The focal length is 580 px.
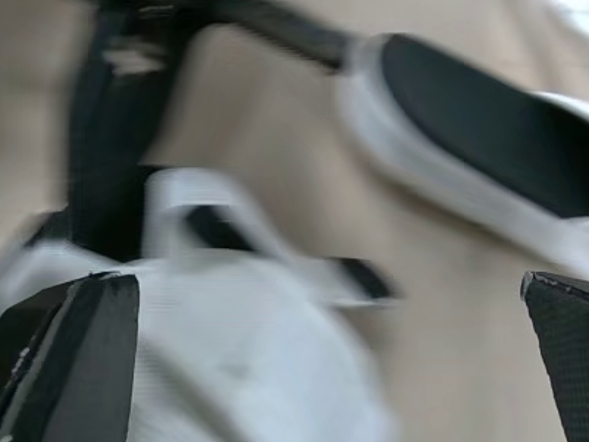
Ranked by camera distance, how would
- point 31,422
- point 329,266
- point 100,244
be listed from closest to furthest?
point 31,422 < point 100,244 < point 329,266

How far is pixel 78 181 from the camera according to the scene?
0.465 feet

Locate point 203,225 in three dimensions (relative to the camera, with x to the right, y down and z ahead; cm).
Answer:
(-2.3, 0.1, 14.5)

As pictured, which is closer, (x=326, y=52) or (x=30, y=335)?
(x=30, y=335)

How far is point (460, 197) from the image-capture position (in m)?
0.246

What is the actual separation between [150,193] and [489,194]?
152mm

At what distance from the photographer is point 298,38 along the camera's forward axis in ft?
0.558

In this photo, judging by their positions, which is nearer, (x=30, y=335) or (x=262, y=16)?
(x=30, y=335)

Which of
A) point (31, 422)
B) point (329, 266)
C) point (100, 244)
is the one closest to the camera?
point (31, 422)

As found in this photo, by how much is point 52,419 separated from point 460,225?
0.228 meters

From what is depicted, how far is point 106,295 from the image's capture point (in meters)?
0.081

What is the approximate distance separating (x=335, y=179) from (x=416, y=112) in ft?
0.137

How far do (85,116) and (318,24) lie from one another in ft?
0.242

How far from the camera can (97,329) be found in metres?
0.076

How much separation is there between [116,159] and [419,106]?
134 millimetres

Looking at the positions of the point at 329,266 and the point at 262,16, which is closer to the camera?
the point at 262,16

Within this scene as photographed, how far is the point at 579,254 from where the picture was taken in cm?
26.4

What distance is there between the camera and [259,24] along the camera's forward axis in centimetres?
16.5

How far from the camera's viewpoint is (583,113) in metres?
0.271

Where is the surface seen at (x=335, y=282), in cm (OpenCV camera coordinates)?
(1.5, 2.2, 20.3)

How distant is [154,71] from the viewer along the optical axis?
0.154 m

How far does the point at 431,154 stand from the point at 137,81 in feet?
0.412

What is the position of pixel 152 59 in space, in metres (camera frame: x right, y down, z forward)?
(-0.038, -0.043, 0.154)
